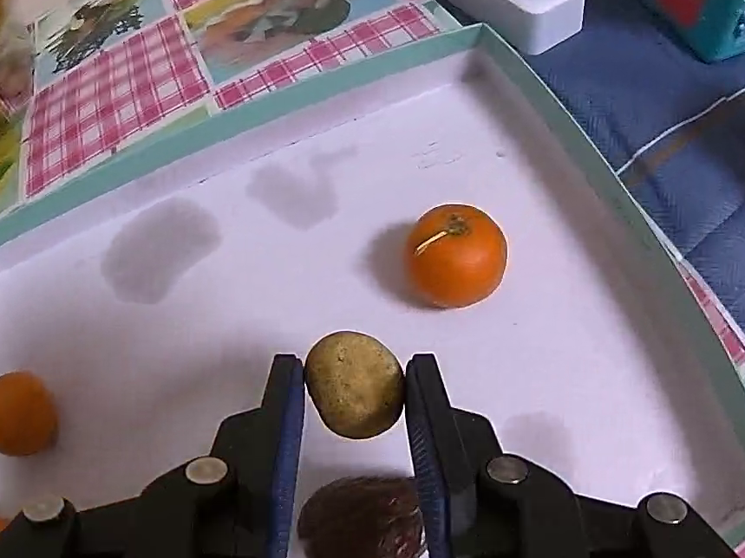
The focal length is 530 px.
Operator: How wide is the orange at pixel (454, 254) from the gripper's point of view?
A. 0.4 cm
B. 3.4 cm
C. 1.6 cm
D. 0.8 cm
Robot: B. 3.4 cm
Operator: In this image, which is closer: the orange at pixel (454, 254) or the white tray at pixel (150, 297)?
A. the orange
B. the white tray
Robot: A. the orange
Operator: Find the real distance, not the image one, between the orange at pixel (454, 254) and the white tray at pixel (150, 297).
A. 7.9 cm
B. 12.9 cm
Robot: B. 12.9 cm
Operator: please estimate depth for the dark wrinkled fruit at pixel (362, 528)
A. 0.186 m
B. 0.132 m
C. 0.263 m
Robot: B. 0.132 m
